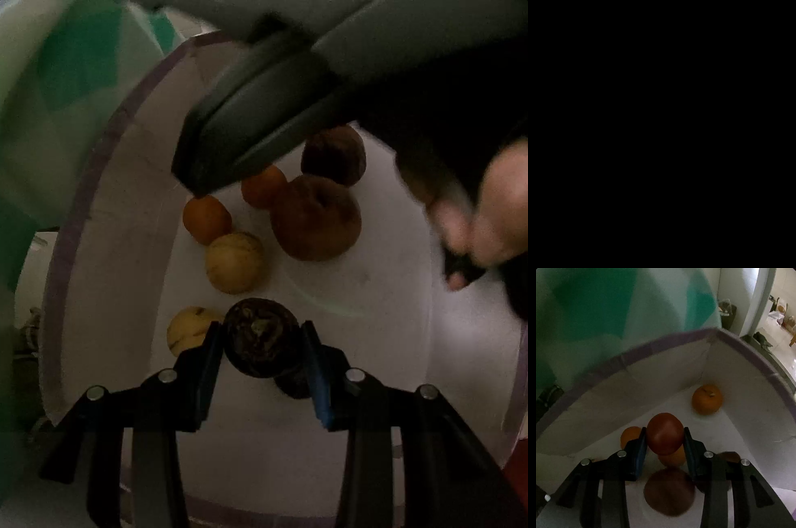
Question: What is the distance between the camera and the point at column 740, row 385 (m)?
Answer: 0.135

Question: How far is the lone orange at pixel column 707, row 399 from me, looking through this camera (m)?
Answer: 0.168

Question: For this photo, is the orange fruit at pixel column 671, row 458 or the point at column 695, row 315 closer to the camera?
Answer: point at column 695, row 315

